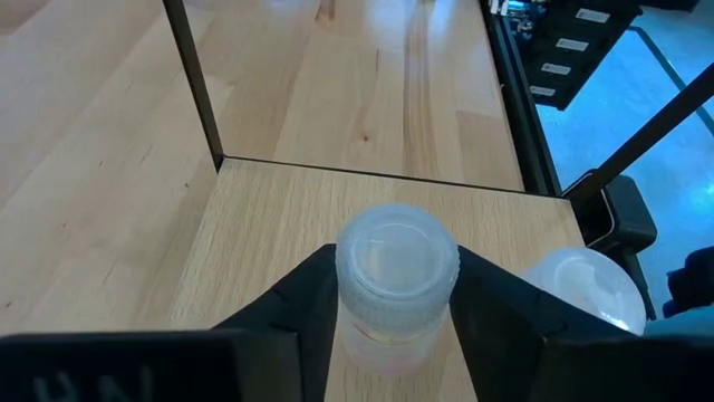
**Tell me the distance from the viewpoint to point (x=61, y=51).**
29 centimeters

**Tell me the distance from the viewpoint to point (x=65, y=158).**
23 centimeters

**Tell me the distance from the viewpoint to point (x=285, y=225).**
18 centimeters

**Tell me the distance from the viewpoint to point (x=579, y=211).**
21 centimeters

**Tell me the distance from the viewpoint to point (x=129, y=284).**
19 centimeters

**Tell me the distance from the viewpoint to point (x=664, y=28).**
243 centimeters

